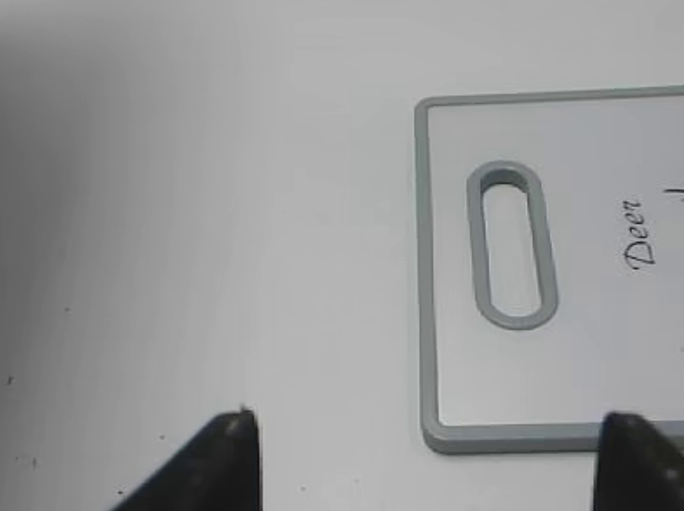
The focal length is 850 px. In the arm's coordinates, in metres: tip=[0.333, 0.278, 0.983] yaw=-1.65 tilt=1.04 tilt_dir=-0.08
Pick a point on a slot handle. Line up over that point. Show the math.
Slot handle: at (510, 242)
Where the gripper would land: below the image
Error right in the image ≈ 0.050 m
Error up in the image ≈ 0.233 m
Image right, in the arm's axes = (cos(yaw), sin(yaw)) = (cos(-1.65), sin(-1.65)) = (-0.079, -0.997)
Image up, in the arm's axes = (-sin(yaw), cos(yaw)) = (0.997, -0.079)
Move = error right · image right + error up · image up = 0.050 · (-0.079, -0.997) + 0.233 · (0.997, -0.079) = (0.228, -0.068) m
Target = tip + move = (0.333, 0.278) + (0.228, -0.068) = (0.561, 0.210) m
Length of the move = √(0.228² + (-0.068)²) = 0.238 m
Lined up before moving (within 0.02 m)? 0.238 ≥ 0.02, so no
